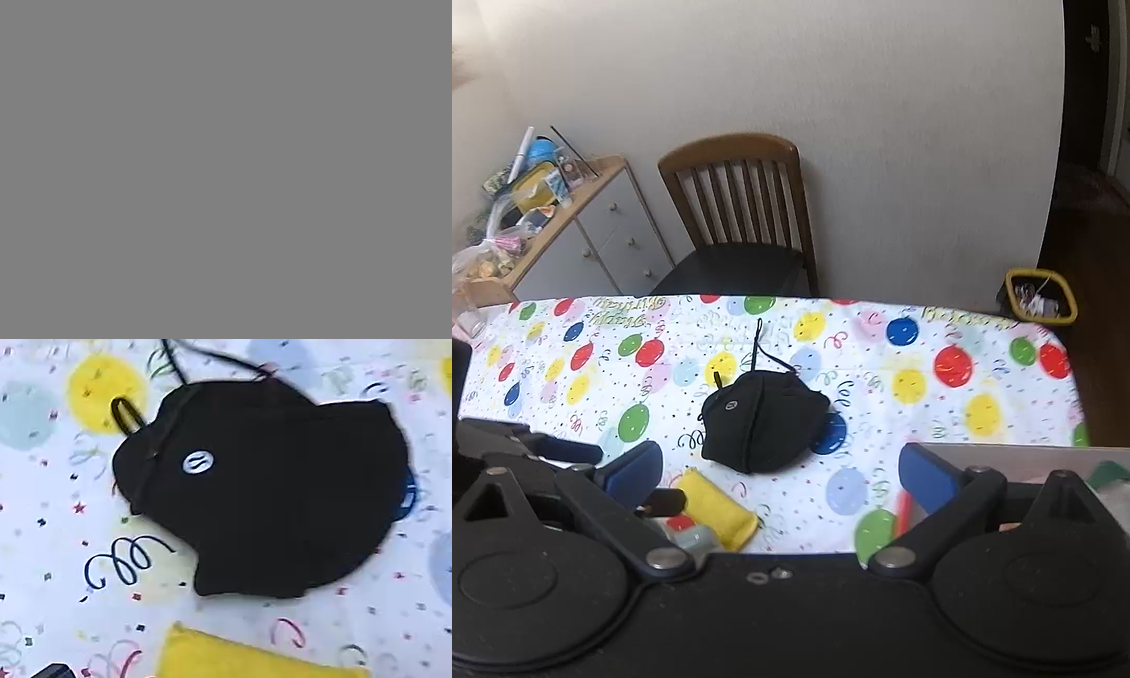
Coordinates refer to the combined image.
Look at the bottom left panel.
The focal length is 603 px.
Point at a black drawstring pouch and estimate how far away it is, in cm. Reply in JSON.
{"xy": [277, 497], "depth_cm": 26.8}
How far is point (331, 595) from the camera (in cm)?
28.1
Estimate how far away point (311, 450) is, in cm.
28.2
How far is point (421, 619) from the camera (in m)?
0.29
